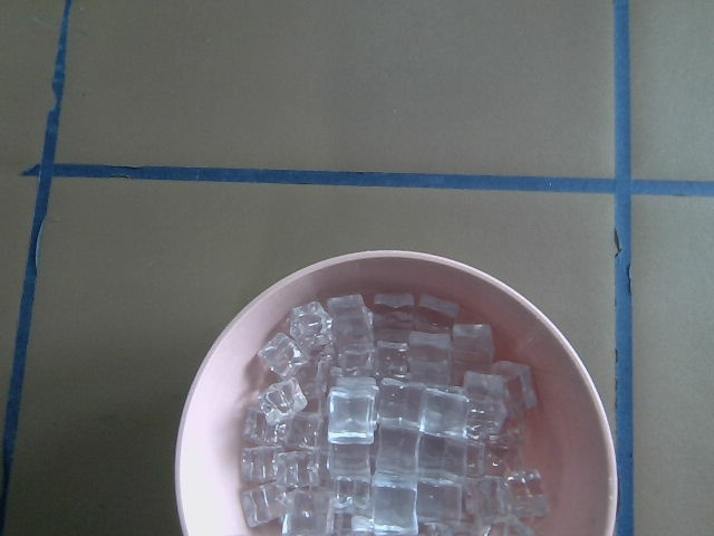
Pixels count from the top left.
**Question:** How far would I have to move to get from the spot at (276,168) to the spot at (462,183) in a straight line?
A: 130 mm B: 272 mm
**Answer:** A

**Question:** Tell me by how much the spot at (637,228) is farther from the camera than the spot at (249,360).
A: 96 mm B: 22 mm C: 46 mm D: 10 mm
**Answer:** C

**Question:** Not the pixel distance, the real one: how far is the spot at (279,415) from the spot at (637,228)?
A: 257 mm B: 179 mm
**Answer:** A

**Question:** dist the spot at (249,360) to the spot at (2,302)?
A: 99 mm B: 210 mm
**Answer:** B

